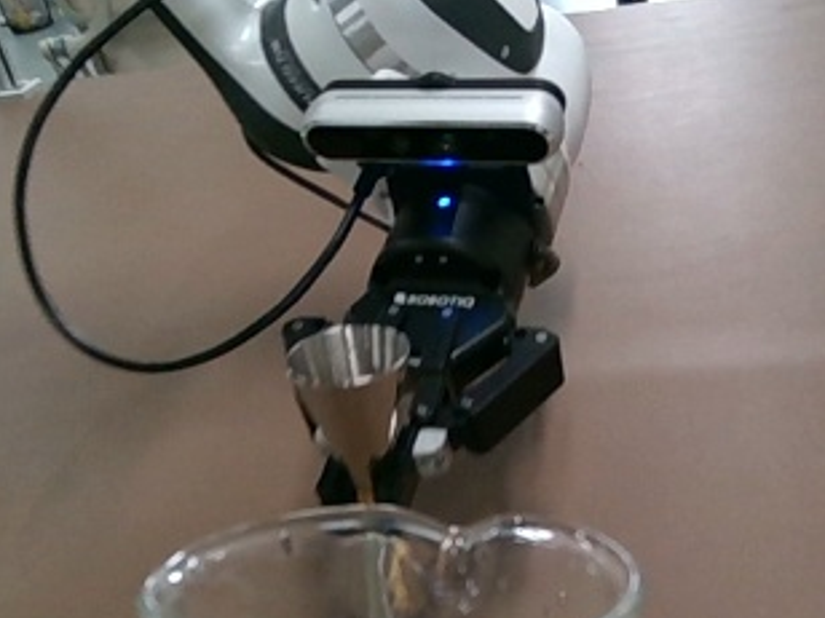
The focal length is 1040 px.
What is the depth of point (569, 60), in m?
0.59
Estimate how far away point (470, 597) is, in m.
0.14
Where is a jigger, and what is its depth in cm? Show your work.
Position in the image: (346, 370)
Edge pixels: (297, 399), (395, 417)
Apparent size = √((395 - 297)² + (417 - 399)²) = 100 px
Actual size ≈ 4.1 cm
Distance = focal length × actual size / apparent size = 1040 × 4.1 / 100 = 42.6 cm
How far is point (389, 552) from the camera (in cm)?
13.9
